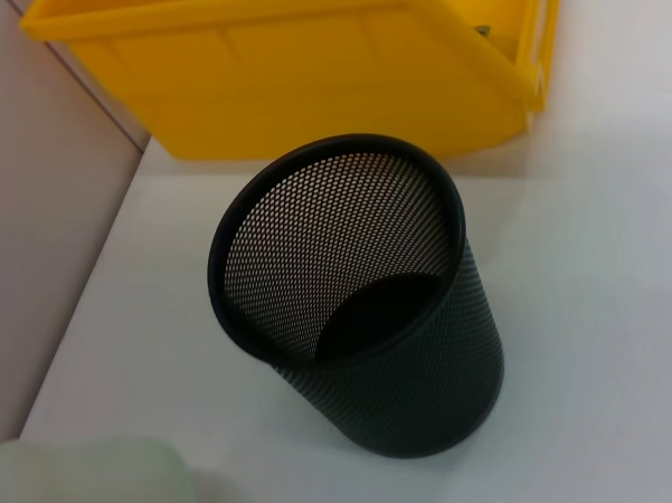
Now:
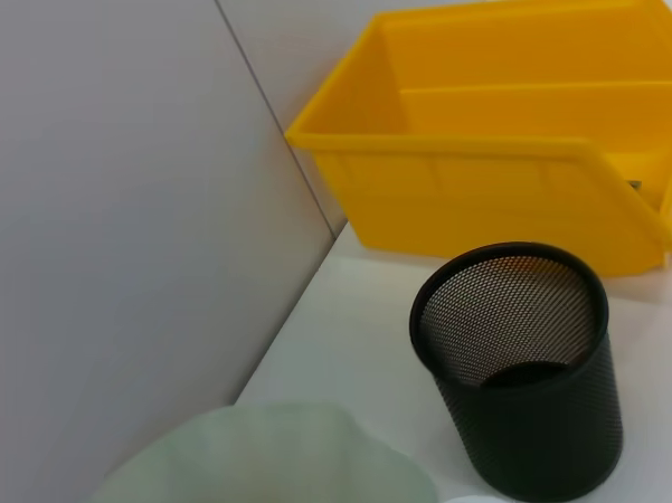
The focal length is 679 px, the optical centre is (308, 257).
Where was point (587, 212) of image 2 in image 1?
[429, 76]
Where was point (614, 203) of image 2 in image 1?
[460, 60]
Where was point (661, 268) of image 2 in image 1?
[524, 133]
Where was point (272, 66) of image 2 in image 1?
out of view
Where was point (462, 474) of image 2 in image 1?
[323, 431]
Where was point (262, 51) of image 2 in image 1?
out of view
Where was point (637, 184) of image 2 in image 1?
[486, 30]
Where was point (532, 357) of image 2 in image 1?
[388, 270]
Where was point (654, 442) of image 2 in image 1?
[541, 351]
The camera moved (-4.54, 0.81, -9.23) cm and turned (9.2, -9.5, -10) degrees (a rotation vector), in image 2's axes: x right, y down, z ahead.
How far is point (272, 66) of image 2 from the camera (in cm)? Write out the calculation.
Match in image 1: out of view, so can't triangulate
Depth by eye ≈ 45.3 cm
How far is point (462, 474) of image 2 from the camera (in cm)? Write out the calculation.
Match in image 1: (323, 431)
Lens distortion: small
With the camera's turn undone = (323, 431) rotated by (-9.2, 9.5, 10) degrees = (398, 567)
Parallax in y = 567 − 474 = 93 px
Pixels from centre = 567 − 257 = 310 px
Depth = (focal length × move down − pixels from centre × move ahead) / parallax = (679 × 0.81 − 310 × (-9.23)) / 93 = (549.99 − (-2861.3)) / 93 = 3411.29 / 93 = 36.7 cm
